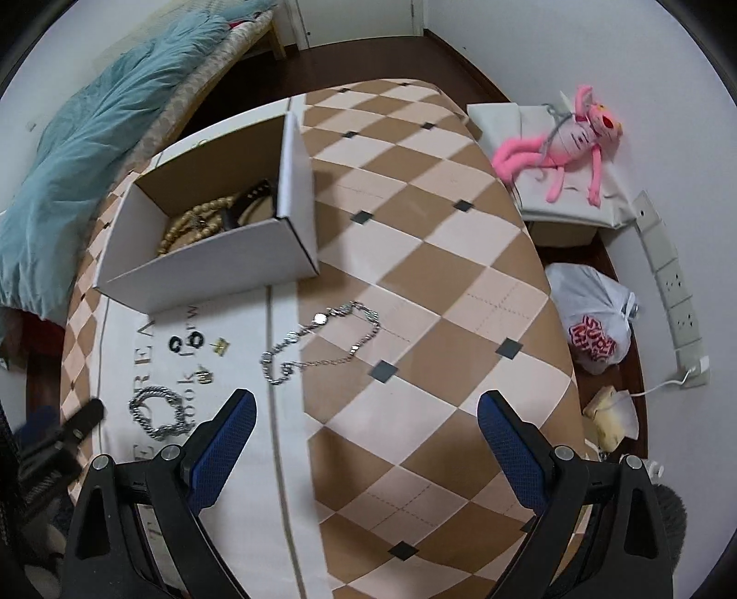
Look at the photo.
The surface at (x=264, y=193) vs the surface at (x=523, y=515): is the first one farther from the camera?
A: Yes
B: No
A
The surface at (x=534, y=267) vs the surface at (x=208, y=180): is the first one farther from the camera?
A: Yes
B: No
B
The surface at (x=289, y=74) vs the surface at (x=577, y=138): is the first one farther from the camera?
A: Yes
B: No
A
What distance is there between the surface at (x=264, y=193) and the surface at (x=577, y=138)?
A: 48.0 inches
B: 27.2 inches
B
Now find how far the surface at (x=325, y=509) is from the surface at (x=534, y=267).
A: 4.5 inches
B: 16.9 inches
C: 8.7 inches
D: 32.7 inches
C
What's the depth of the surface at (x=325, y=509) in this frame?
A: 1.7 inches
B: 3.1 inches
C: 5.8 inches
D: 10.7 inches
C
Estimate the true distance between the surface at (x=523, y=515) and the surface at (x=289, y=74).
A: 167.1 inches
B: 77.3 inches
B
